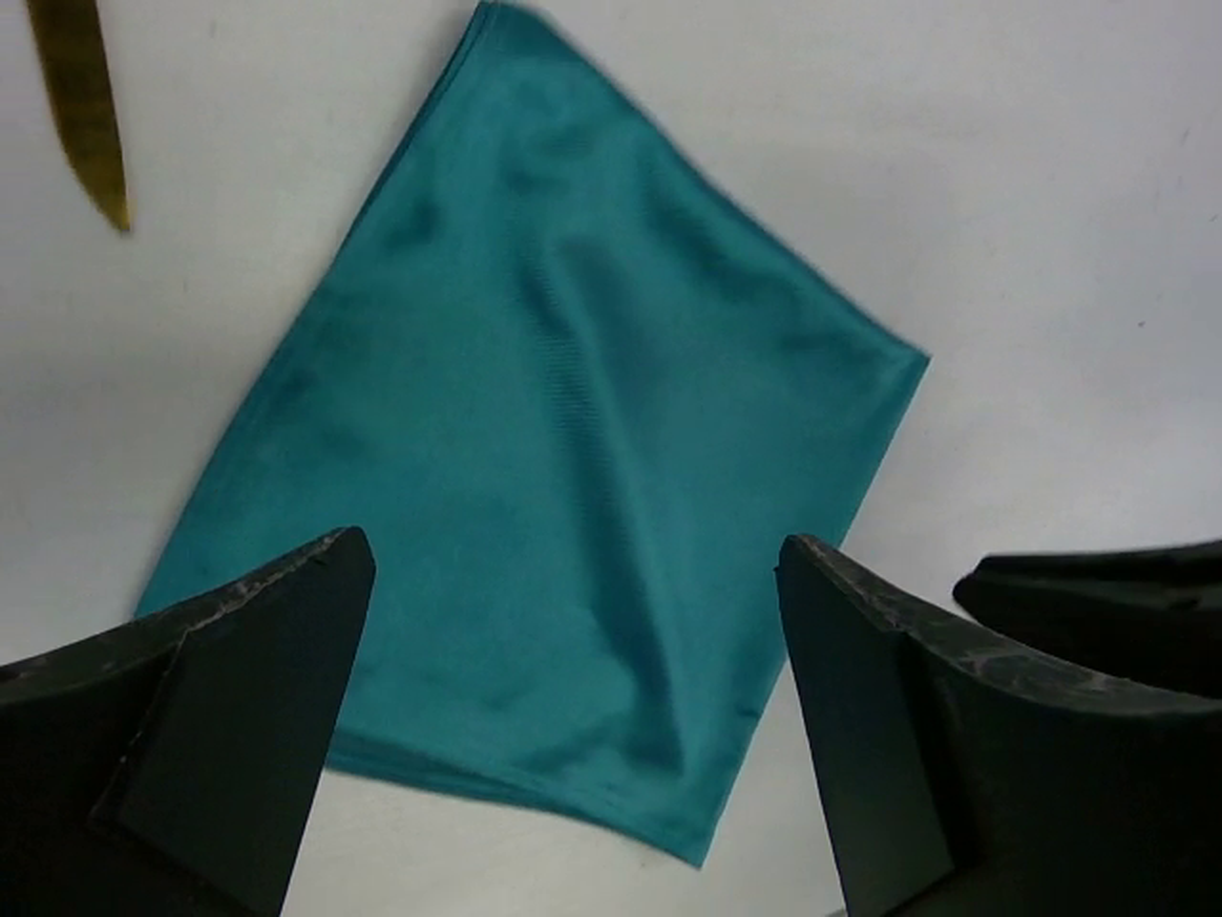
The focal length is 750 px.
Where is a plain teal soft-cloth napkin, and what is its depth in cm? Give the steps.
Pixel: (575, 390)
Edge pixels: (386, 777), (727, 202)
Size in pixels = √((727 − 386)² + (777 − 202)²) = 669 px
Physical size ≈ 24.9 cm
Distance = focal length × physical size ÷ size in pixels = 750 × 24.9 ÷ 669 = 27.9 cm
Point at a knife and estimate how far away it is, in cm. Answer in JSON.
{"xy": [73, 71], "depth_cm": 19.6}
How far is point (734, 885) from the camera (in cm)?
34.7
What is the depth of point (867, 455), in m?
0.345
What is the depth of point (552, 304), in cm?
26.6
